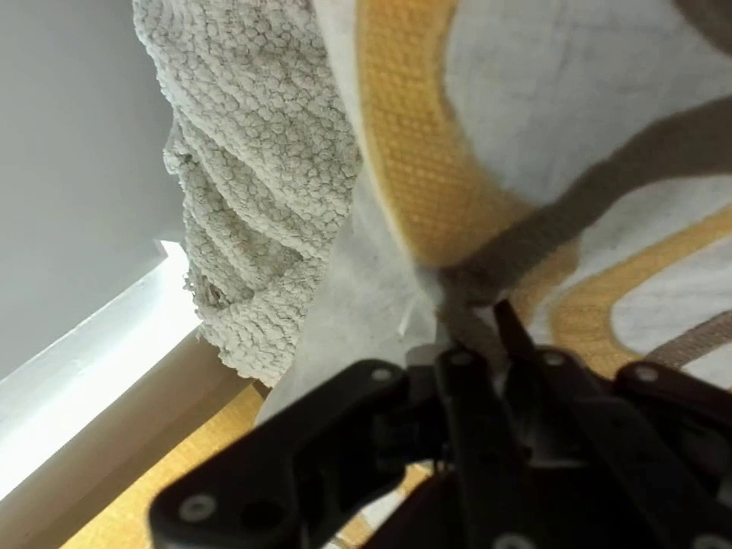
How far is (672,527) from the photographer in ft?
0.236

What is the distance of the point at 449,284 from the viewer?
0.159m

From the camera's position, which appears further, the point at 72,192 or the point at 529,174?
the point at 72,192

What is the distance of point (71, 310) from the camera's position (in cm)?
84.5

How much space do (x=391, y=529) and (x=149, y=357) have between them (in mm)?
822

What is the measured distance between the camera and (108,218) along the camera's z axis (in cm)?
85.2

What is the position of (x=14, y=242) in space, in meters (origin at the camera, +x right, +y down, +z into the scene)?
(-0.474, -0.043, 0.759)

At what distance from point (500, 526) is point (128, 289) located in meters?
0.927

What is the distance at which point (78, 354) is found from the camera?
82.5 cm

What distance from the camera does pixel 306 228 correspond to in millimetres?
549

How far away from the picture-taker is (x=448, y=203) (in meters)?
0.148

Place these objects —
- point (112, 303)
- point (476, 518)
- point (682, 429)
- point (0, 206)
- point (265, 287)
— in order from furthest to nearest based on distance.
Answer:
point (112, 303) → point (0, 206) → point (265, 287) → point (682, 429) → point (476, 518)

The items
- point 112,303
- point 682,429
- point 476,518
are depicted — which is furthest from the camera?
point 112,303

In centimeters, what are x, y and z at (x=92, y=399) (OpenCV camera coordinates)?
(-38.2, 17.5, 78.5)

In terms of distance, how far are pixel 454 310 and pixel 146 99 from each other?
2.714ft

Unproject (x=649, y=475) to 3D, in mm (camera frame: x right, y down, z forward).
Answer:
(42, 30, 83)

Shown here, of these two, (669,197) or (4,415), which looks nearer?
(669,197)

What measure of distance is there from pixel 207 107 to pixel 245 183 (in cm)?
8.3

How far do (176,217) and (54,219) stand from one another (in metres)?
0.193

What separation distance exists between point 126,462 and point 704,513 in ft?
2.265

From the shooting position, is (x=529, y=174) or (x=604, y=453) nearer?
(x=604, y=453)

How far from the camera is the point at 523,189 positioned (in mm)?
146

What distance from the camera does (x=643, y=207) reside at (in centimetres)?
15.2
